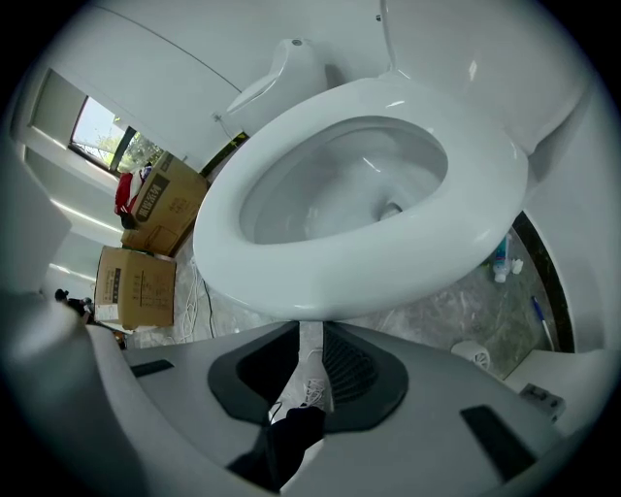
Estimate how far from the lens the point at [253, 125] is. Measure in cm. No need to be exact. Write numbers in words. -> seventy-one centimetres
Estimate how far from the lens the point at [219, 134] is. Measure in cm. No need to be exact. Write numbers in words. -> one hundred thirteen centimetres
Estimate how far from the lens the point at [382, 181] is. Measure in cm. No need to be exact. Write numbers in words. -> thirty-three centimetres
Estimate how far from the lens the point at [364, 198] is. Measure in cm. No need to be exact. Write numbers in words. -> thirty-five centimetres
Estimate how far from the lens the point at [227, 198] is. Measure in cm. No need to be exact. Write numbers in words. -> seventeen centimetres
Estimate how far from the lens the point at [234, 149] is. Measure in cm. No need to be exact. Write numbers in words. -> one hundred thirty-two centimetres
